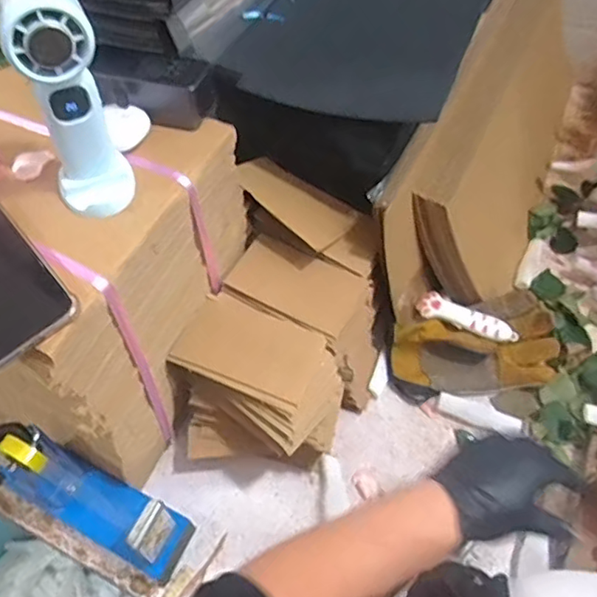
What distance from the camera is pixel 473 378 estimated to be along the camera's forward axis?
718mm

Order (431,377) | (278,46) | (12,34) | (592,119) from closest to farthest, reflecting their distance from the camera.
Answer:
(12,34), (431,377), (278,46), (592,119)

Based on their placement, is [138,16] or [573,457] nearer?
[138,16]

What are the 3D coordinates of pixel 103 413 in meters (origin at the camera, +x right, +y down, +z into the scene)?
(-0.173, 0.101, 0.508)

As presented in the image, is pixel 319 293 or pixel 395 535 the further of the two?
pixel 319 293

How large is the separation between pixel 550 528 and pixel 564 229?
486mm

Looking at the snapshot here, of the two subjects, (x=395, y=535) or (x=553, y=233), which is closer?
(x=395, y=535)

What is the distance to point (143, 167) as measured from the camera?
509 mm

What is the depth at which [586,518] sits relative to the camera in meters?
0.615

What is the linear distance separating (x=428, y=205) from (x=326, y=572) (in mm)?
404

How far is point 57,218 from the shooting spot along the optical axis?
47.7 cm

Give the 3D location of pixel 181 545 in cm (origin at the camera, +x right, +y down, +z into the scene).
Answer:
(-12.4, 25.8, 62.2)

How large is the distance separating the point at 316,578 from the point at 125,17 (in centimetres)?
50.3

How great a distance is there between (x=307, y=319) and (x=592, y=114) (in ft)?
2.183

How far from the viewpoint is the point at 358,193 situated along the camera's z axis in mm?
666

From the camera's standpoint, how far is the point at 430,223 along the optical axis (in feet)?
2.213

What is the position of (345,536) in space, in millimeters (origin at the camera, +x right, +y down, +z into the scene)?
(31, 162, 415)

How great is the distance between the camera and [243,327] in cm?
60.4

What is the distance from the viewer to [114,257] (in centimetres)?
45.7

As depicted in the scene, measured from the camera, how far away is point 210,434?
24.84 inches

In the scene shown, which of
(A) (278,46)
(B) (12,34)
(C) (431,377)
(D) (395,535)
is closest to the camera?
(B) (12,34)

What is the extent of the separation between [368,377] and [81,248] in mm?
391

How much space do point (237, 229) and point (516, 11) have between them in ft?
1.785
